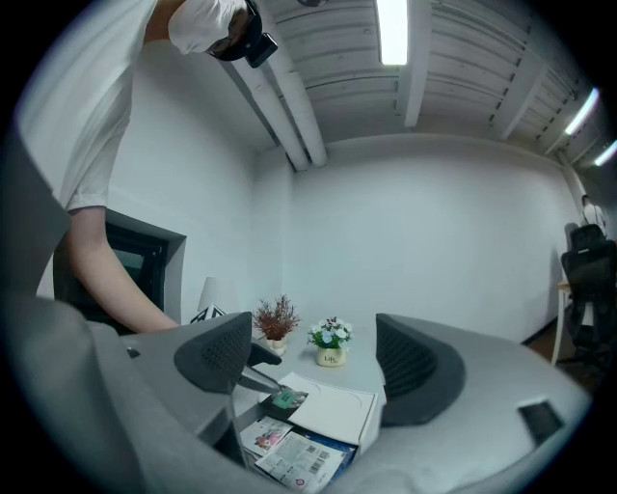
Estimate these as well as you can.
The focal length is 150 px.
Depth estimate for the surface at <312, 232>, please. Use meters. 1.371 meters.
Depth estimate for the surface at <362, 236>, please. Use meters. 1.216 meters.
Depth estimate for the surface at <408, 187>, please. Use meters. 1.152 meters.
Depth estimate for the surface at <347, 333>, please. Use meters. 0.501 meters.
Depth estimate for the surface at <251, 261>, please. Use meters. 1.253 meters.
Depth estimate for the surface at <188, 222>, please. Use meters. 0.752 meters.
